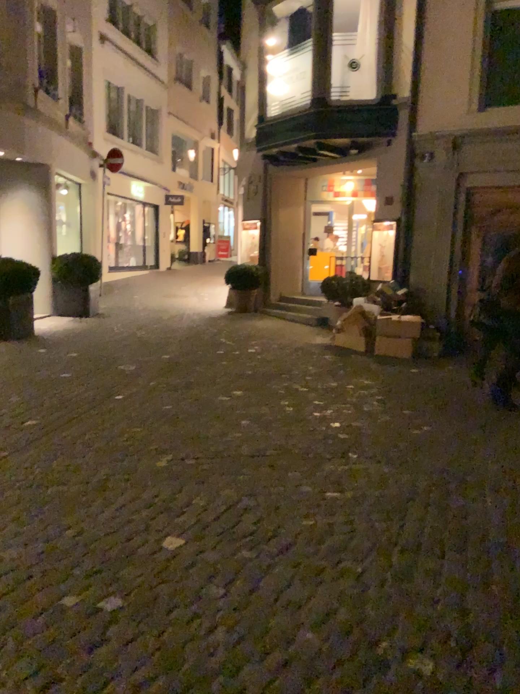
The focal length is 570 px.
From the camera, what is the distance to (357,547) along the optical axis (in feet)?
8.89

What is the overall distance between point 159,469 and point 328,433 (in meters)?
1.46

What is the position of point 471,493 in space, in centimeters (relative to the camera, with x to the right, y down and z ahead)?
(128, 92, 343)

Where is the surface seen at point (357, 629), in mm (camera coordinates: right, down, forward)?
(367, 1077, 2125)

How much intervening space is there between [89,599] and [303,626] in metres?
0.84

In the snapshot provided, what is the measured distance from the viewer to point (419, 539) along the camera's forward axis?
2.83 metres

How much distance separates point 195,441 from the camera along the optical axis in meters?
4.13

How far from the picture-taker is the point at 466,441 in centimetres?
443

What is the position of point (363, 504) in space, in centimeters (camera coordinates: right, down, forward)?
(58, 92, 319)

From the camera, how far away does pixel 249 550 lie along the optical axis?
2645mm

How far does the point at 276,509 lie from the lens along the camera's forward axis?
10.1ft

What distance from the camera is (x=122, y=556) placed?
8.40 feet

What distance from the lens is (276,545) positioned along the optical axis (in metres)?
2.70

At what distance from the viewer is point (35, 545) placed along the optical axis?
2639mm

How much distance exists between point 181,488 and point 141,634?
1290mm

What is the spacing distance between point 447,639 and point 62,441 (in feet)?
9.36

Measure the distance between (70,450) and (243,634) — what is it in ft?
7.21
